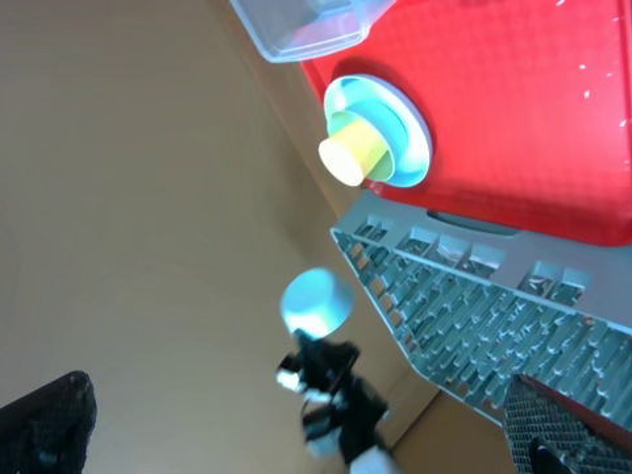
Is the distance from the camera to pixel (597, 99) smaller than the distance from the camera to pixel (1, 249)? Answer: Yes
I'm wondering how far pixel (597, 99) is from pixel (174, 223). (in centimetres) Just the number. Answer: 62
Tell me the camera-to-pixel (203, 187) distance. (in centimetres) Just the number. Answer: 76
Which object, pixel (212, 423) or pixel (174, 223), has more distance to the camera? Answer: pixel (212, 423)
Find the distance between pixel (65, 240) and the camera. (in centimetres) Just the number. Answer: 65
